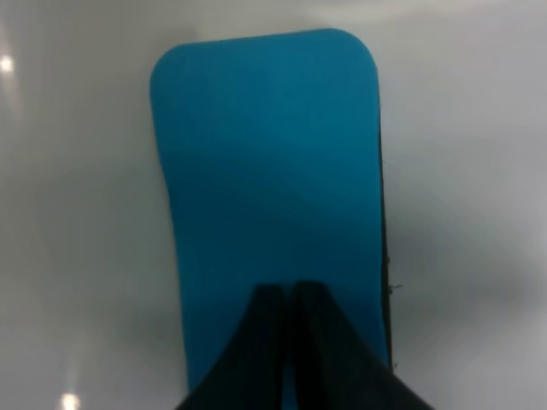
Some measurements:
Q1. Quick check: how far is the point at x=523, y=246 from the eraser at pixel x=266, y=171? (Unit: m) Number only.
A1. 0.060

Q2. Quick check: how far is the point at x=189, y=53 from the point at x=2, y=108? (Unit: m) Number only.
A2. 0.051

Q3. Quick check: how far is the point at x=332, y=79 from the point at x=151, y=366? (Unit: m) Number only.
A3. 0.086

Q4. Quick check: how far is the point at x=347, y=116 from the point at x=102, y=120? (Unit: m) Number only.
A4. 0.059

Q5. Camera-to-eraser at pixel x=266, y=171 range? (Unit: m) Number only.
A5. 0.120

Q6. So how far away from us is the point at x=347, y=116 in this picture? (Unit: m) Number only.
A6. 0.117

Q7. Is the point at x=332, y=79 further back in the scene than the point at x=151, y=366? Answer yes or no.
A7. No

